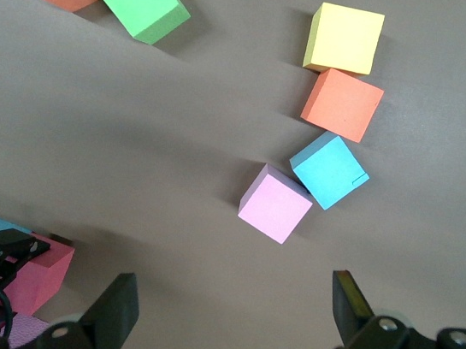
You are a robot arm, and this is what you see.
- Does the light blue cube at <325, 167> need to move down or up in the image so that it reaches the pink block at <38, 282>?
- Down
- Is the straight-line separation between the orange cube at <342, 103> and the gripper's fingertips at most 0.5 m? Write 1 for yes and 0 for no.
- 1
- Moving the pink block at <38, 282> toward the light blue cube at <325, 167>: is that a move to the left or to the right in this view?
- Right
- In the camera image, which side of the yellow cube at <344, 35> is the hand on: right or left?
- Left
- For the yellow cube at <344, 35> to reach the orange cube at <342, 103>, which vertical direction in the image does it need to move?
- Down
